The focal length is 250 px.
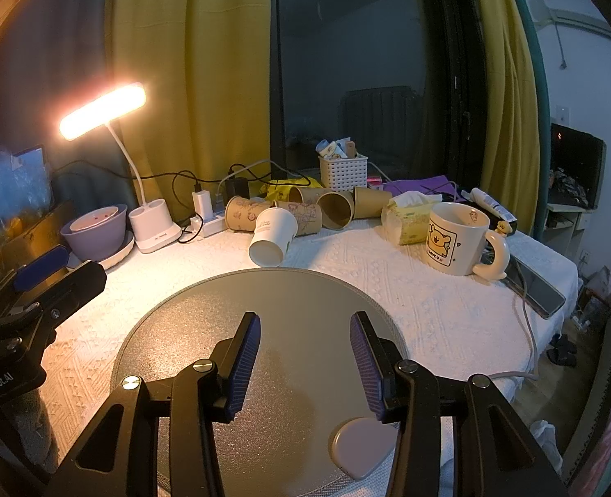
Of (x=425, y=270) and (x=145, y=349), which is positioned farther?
(x=425, y=270)

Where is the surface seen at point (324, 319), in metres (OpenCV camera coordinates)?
(0.022, 0.079, 0.276)

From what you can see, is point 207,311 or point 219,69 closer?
point 207,311

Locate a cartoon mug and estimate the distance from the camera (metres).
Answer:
[458,239], 0.304 metres

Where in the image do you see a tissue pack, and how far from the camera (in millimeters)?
(406, 221), 398 millimeters

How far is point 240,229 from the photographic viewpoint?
0.490 meters

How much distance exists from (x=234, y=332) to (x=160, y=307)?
0.410 feet

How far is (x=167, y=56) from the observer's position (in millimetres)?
359

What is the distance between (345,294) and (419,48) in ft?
3.774

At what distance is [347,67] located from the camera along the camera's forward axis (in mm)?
674

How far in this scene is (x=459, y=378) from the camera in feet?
0.608

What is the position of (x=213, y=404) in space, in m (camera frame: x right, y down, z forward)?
(-0.028, 0.047, 0.062)

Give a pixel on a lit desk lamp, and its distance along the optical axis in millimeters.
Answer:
(152, 225), 471 millimeters

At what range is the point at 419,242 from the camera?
0.419 meters

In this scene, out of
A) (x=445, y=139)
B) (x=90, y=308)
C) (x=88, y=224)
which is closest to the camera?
(x=90, y=308)

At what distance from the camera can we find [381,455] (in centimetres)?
12.9

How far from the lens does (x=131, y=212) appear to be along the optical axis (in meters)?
0.456

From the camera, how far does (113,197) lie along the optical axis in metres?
0.449

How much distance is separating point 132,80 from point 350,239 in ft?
1.775

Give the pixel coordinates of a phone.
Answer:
(534, 286)

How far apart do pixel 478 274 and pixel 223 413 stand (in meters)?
0.378
